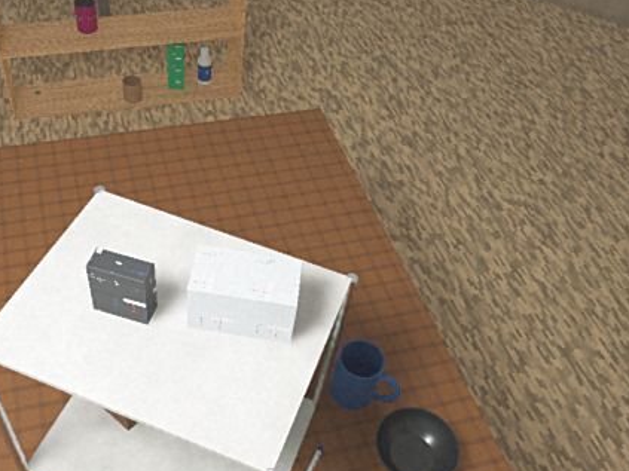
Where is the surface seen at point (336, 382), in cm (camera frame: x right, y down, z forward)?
(3.2, 22.5, 106.2)

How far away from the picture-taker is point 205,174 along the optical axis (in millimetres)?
1402

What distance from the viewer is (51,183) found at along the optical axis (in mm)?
1329

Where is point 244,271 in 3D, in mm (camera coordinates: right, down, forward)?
(-76, 39, 745)

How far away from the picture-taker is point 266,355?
0.76 m

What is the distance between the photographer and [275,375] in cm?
74.7

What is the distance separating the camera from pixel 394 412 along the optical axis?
1.06 metres

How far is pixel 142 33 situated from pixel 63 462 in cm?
194.0

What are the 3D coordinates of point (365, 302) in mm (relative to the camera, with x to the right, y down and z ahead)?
(86, 118, 1236)

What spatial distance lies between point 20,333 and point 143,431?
333 mm

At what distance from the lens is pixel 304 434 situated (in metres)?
1.04

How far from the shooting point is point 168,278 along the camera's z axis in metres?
0.81

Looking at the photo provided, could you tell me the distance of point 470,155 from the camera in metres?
2.75

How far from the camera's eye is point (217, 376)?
73.5cm
